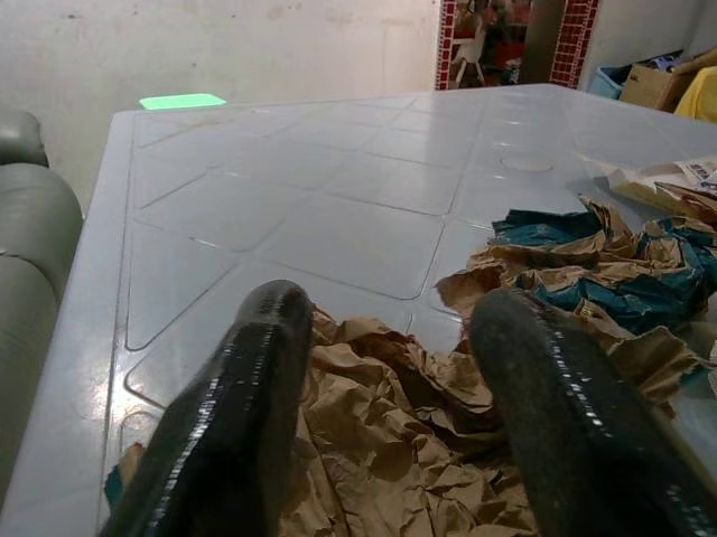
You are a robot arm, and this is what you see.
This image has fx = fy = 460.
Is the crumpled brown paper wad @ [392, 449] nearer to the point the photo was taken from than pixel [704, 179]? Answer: Yes.
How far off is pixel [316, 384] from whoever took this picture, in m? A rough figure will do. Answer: 0.15 m.
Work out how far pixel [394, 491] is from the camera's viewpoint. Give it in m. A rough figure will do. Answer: Depth: 0.13 m.
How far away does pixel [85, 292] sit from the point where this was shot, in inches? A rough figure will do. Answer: Close to 10 in.
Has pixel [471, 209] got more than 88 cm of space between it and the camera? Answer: No.
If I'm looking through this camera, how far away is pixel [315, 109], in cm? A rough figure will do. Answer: 72 cm or so.
